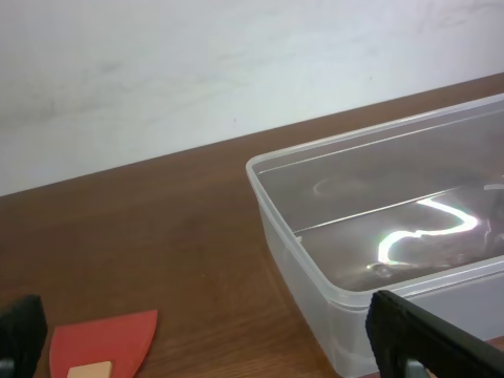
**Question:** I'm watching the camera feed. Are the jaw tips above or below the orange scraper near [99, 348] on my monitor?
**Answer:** Above.

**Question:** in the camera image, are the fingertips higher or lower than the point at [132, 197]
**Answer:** Lower.

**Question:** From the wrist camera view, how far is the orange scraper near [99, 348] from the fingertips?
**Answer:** ~233 mm.

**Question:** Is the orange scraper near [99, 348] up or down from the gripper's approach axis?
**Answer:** Down.

